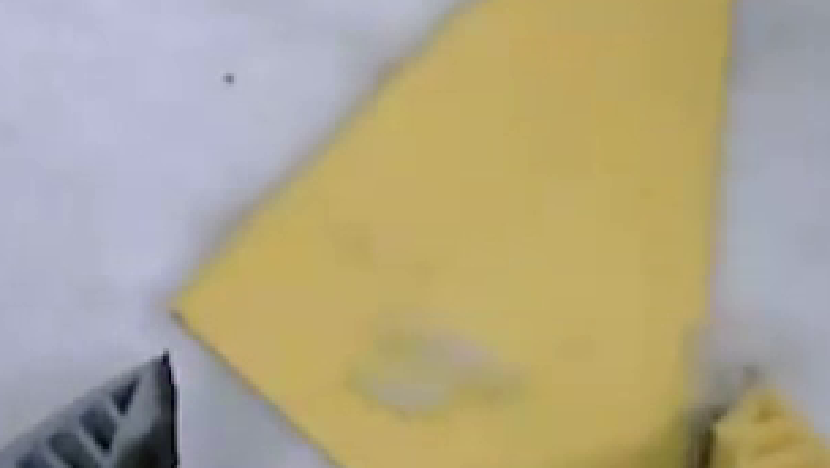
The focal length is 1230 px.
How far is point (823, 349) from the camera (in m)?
0.12
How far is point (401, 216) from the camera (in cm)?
11.9
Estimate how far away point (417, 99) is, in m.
0.12
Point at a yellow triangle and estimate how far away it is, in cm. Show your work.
Pixel: (469, 297)
Opposite edges: (257, 210), (710, 252)
Size in the image = sqrt((710 - 257)**2 + (252 - 210)**2) = 455 px
Real size ~ 4.3 cm
Depth = focal length * real size / size in the image = 1230 * 4.3 / 455 = 11.6 cm
